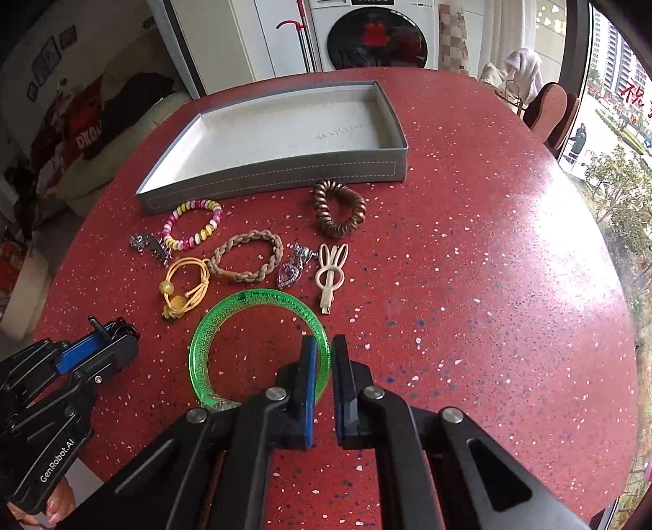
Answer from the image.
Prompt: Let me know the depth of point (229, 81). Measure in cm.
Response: 90

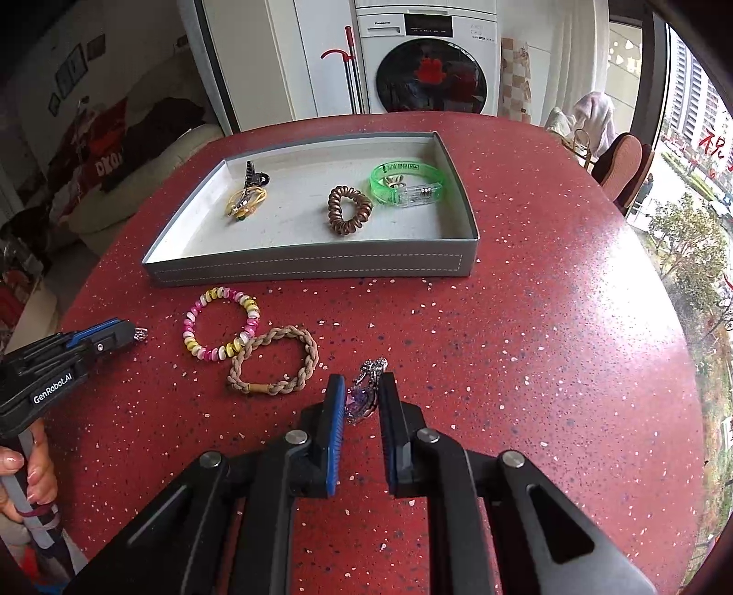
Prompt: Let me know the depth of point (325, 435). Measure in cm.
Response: 8

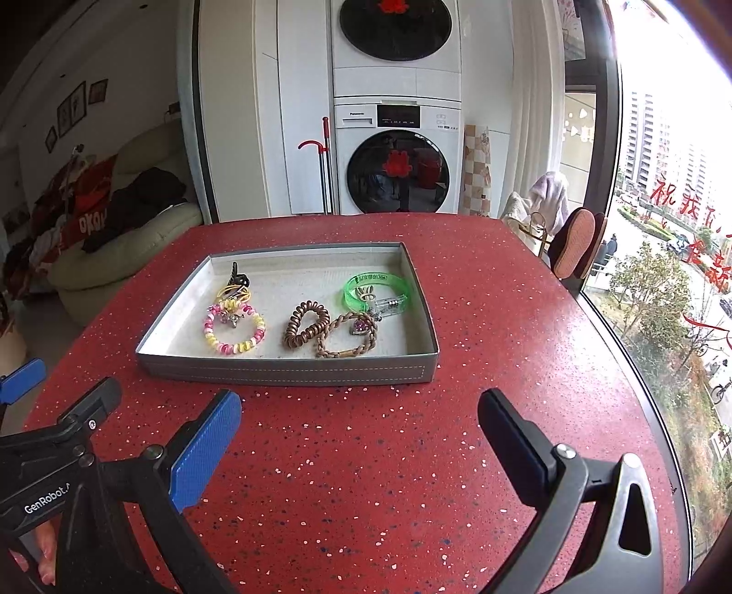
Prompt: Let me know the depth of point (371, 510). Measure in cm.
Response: 15

